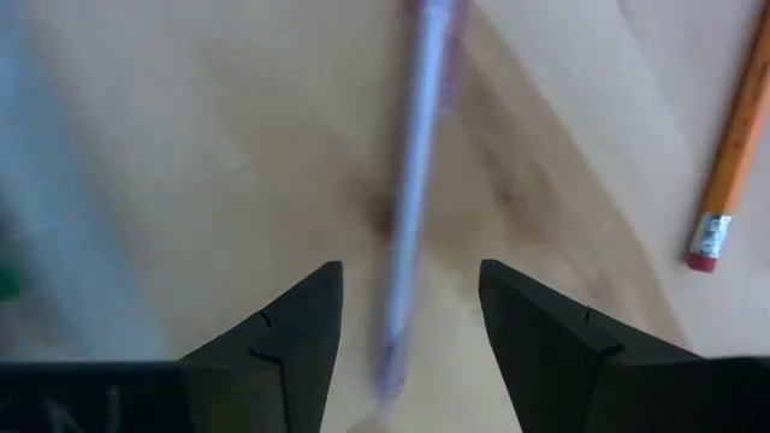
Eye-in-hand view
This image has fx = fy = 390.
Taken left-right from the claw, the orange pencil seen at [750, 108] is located 10.8 centimeters to the right.
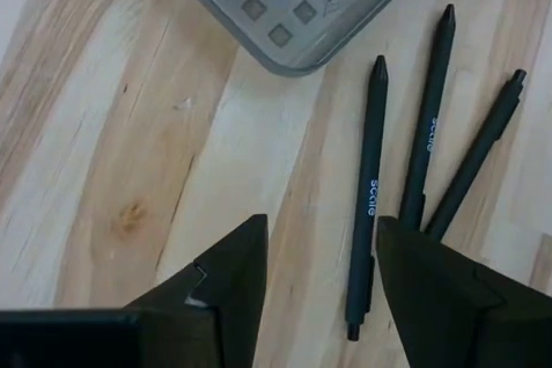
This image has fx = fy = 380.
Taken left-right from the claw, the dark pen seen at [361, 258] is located 2.7 centimeters to the right.
